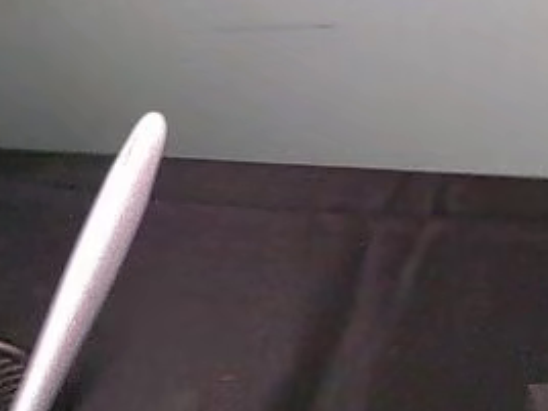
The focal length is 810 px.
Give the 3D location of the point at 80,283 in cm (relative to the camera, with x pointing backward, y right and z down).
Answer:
(-18.4, -4.3, 1.7)

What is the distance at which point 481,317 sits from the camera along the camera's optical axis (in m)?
0.360

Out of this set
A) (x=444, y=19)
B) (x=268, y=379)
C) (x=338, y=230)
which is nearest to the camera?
(x=268, y=379)

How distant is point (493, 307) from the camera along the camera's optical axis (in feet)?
1.187

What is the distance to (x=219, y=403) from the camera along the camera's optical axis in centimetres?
35.9

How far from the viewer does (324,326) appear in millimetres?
375

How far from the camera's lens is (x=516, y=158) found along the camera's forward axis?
0.775 meters

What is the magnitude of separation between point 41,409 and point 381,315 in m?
0.196

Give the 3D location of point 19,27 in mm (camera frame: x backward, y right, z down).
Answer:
(-920, -292, -205)

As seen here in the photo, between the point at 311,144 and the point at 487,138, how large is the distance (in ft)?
0.627

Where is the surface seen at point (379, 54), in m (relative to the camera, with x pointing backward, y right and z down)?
(-0.756, 0.101, -0.145)

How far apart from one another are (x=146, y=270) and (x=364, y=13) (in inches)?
15.53

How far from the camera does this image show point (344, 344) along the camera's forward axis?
1.202 ft

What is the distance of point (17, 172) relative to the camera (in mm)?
543

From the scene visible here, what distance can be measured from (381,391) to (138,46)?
61.1 centimetres

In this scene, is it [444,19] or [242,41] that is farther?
[242,41]

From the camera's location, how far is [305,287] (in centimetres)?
39.6

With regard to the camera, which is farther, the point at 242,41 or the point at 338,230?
the point at 242,41

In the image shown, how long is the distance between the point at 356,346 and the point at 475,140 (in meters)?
0.462

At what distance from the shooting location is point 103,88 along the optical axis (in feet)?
3.063

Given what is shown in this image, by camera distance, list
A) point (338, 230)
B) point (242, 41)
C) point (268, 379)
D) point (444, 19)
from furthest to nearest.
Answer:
point (242, 41)
point (444, 19)
point (338, 230)
point (268, 379)

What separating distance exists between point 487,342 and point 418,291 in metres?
0.041

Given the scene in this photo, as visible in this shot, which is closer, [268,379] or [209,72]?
[268,379]
